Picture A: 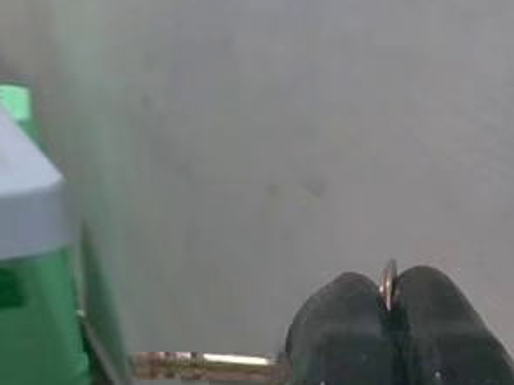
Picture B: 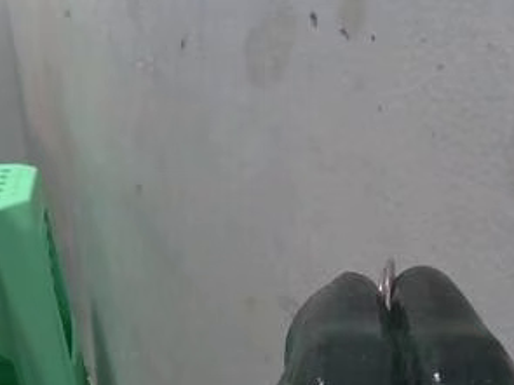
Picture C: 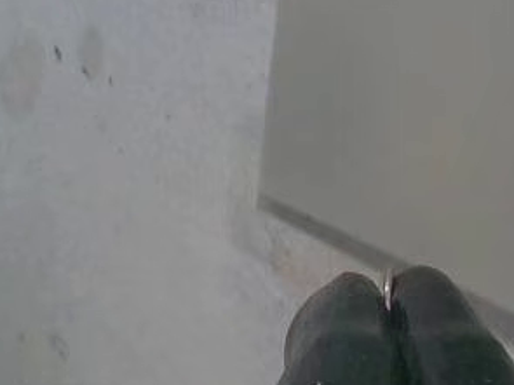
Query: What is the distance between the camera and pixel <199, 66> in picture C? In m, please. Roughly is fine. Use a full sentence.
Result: Pixel <199, 66> in picture C has a depth from the camera of 0.27 meters.
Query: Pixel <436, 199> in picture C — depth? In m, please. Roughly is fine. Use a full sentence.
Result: The depth of pixel <436, 199> in picture C is 0.18 meters.
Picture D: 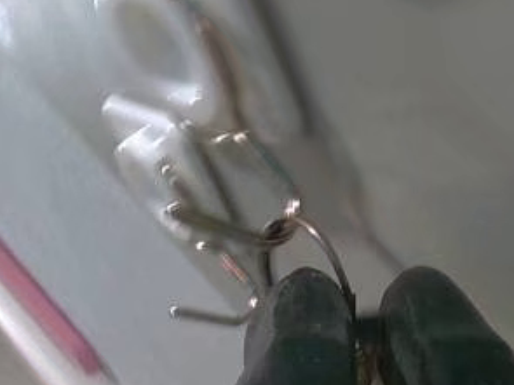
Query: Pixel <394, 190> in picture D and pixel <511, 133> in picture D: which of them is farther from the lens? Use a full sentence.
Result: For pixel <394, 190> in picture D versus pixel <511, 133> in picture D, the deeper object is pixel <394, 190> in picture D.
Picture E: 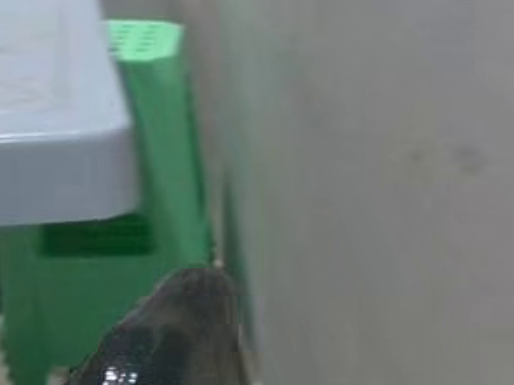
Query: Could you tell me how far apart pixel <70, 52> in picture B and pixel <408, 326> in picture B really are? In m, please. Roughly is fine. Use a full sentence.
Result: The real-world distance between pixel <70, 52> in picture B and pixel <408, 326> in picture B is approximately 1.05 meters.
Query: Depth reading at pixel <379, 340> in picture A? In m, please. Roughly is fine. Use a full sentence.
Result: As far as I can tell, pixel <379, 340> in picture A is 0.07 meters from the camera.
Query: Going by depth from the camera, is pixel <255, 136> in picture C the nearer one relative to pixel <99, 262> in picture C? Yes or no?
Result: yes
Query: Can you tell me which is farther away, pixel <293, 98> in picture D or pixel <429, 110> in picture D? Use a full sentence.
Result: Checking pixel <293, 98> in picture D against pixel <429, 110> in picture D, the farther from the camera turns out to be pixel <293, 98> in picture D.
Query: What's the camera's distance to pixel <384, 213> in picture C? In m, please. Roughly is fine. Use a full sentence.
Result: From where the picture was taken, pixel <384, 213> in picture C is about 0.20 meters away.
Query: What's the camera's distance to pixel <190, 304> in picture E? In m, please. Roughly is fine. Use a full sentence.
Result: The camera depth at pixel <190, 304> in picture E is 0.08 meters.
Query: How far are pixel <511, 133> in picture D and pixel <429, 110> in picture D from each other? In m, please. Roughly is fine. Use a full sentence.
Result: Pixel <511, 133> in picture D and pixel <429, 110> in picture D sit about 0.01 meters from each other.
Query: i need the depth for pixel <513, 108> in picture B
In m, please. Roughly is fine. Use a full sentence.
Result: Pixel <513, 108> in picture B is at a depth of 0.25 meters.
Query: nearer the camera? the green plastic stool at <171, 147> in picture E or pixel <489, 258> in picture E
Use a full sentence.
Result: Of the green plastic stool at <171, 147> in picture E and pixel <489, 258> in picture E, the shallower in depth is pixel <489, 258> in picture E.
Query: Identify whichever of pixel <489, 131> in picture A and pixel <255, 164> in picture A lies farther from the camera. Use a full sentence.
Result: Of pixel <489, 131> in picture A and pixel <255, 164> in picture A, the more distant from the viewpoint is pixel <255, 164> in picture A.
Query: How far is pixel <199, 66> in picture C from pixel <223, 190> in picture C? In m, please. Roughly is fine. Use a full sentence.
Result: Pixel <199, 66> in picture C and pixel <223, 190> in picture C sit about 0.05 meters from each other.
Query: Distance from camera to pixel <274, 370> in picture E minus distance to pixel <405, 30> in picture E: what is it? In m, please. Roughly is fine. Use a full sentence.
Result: The front-to-back separation from pixel <405, 30> in picture E back to pixel <274, 370> in picture E is 0.43 meters.
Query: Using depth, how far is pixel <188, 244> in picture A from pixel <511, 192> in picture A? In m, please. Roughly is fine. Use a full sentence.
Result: The vector from pixel <188, 244> in picture A to pixel <511, 192> in picture A has a length of 0.52 meters.
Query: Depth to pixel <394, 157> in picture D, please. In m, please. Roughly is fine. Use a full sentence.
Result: Pixel <394, 157> in picture D has a depth from the camera of 0.10 meters.
